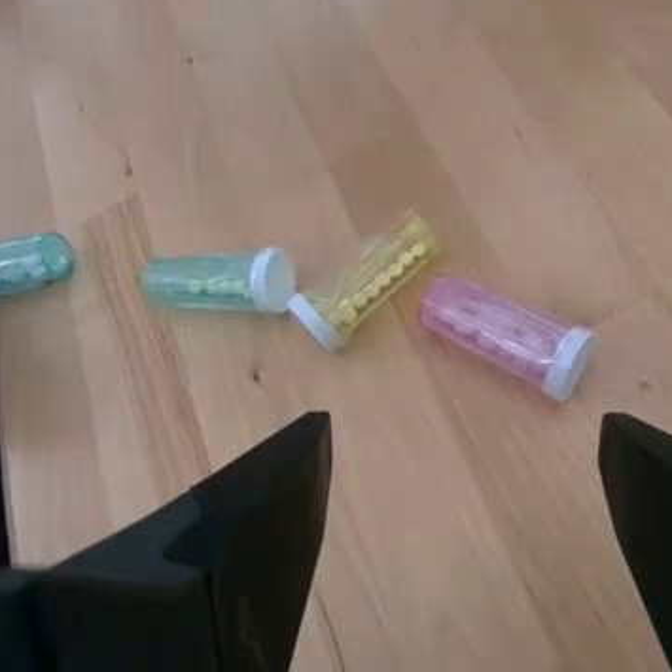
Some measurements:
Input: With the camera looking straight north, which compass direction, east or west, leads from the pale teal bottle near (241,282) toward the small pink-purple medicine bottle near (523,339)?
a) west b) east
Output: b)
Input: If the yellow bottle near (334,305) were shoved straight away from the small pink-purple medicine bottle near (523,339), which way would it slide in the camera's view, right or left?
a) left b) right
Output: a)
